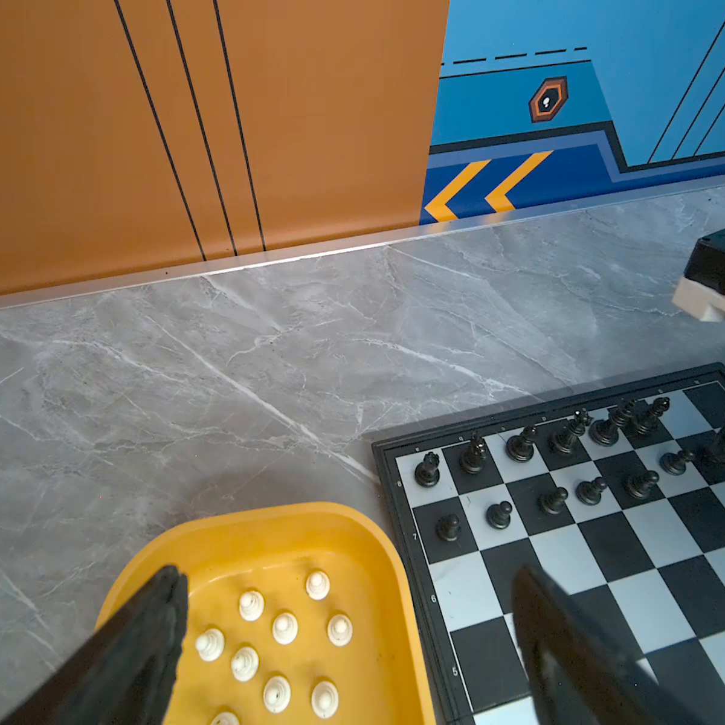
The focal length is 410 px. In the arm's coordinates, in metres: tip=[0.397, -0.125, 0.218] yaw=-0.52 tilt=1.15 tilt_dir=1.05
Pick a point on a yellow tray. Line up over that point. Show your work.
Yellow tray: at (263, 515)
Going straight down, the gripper lands at: (345, 664)
Error right in the image ≈ -0.049 m
Error up in the image ≈ 0.063 m
Image right, in the arm's axes = (cos(yaw), sin(yaw)) = (cos(-0.52), sin(-0.52)) = (0.868, -0.497)
Image up, in the arm's axes = (-sin(yaw), cos(yaw)) = (0.497, 0.868)
Move = error right × image right + error up × image up = -0.049 × (0.868, -0.497) + 0.063 × (0.497, 0.868) = (-0.011, 0.079) m
Target = tip + move = (0.397, -0.125) + (-0.011, 0.079) = (0.386, -0.046) m
Length of the move = √((-0.011)² + 0.079²) = 0.080 m
Lined up already (within 0.02 m)? 0.080 ≥ 0.02, so no
